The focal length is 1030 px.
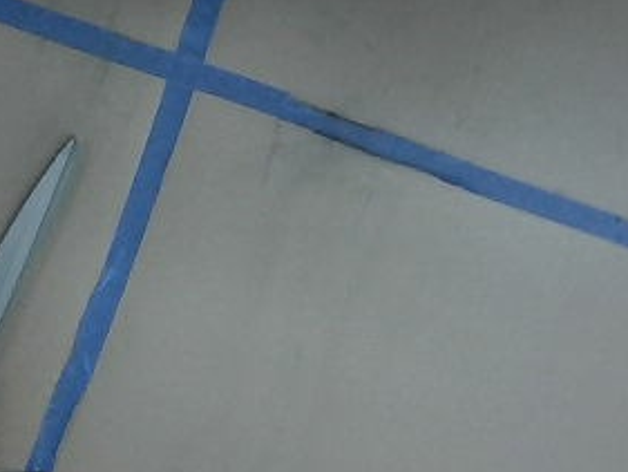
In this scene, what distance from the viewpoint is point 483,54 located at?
14.54 inches

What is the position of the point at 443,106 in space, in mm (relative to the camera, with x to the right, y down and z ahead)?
(47, -47, 374)

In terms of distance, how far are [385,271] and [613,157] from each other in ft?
0.311

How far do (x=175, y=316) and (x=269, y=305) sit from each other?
3.5cm

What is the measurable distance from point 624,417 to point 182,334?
177mm

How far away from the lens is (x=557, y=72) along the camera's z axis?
14.74 inches

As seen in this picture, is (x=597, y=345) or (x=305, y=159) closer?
(x=305, y=159)

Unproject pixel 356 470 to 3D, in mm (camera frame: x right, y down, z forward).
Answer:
(16, 91, 416)

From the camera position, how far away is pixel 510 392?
1.355ft

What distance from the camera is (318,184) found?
378 mm

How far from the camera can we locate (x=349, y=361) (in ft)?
1.316

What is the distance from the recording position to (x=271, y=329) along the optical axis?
39.4 centimetres

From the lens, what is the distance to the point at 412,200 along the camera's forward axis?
0.384 meters

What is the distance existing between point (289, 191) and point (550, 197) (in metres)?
0.098

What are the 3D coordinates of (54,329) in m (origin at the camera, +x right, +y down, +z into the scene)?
(-0.095, 0.034, 0.384)

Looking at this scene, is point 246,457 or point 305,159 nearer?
point 305,159

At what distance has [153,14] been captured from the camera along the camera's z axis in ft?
1.155

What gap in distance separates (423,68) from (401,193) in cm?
4.7

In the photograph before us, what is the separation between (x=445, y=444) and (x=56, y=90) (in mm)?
202

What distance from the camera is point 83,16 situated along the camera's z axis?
0.350m
